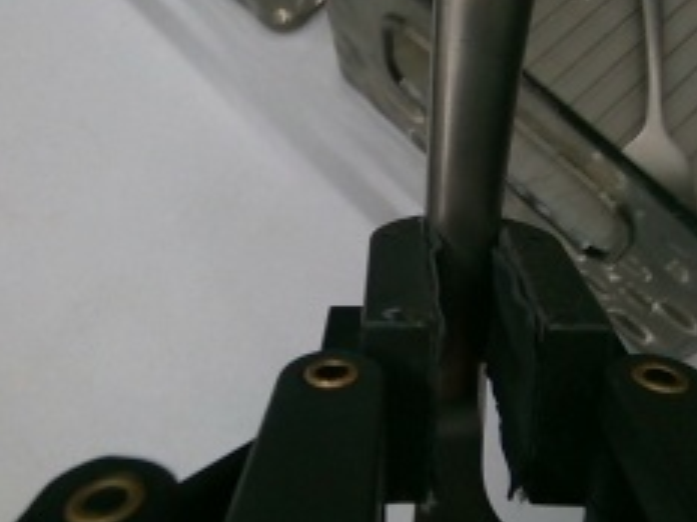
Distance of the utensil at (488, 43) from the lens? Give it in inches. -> 3
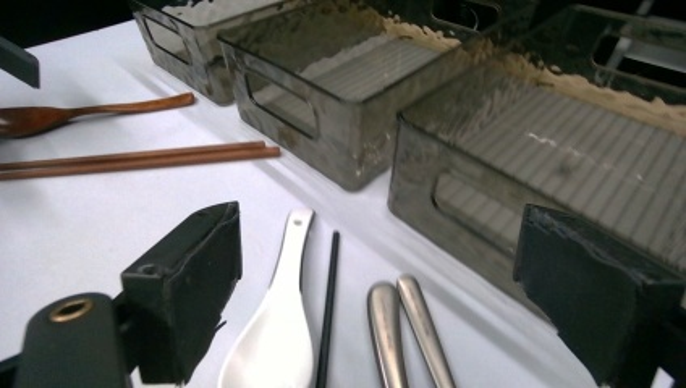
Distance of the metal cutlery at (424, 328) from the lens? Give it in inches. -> 7
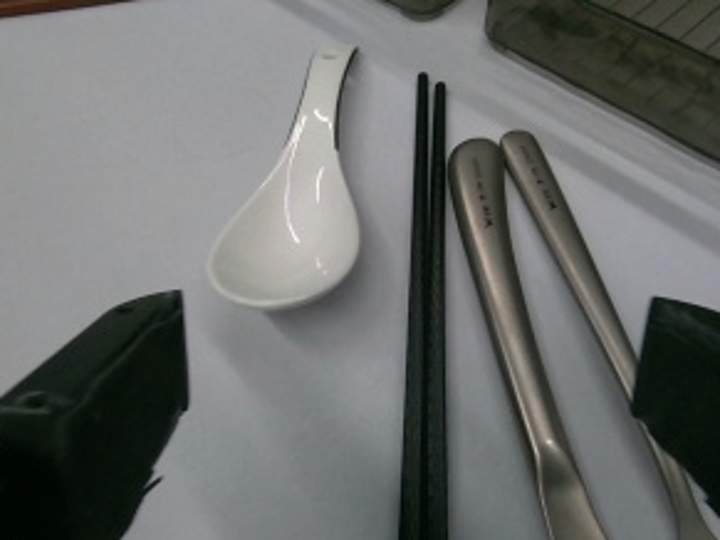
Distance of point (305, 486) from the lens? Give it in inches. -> 5
